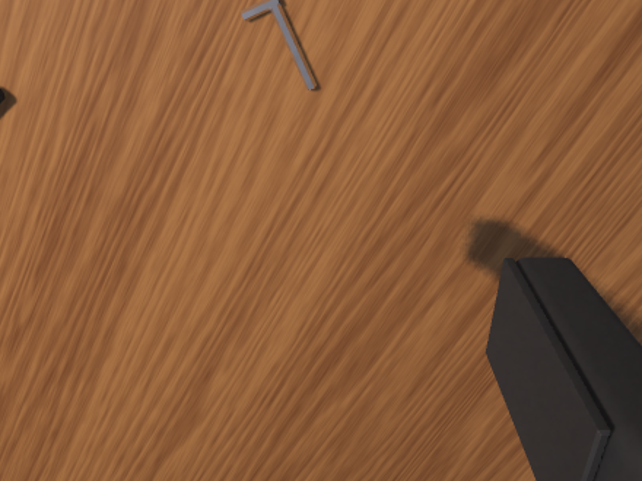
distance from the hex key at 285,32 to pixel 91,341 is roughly 6.8 in
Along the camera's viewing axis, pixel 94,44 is 8.9 in out.
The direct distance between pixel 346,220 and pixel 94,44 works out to 4.8 in.
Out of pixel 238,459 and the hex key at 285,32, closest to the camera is the hex key at 285,32.
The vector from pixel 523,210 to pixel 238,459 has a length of 7.6 in.
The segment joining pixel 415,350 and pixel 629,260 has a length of 4.0 in.
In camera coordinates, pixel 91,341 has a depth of 11.5 in.
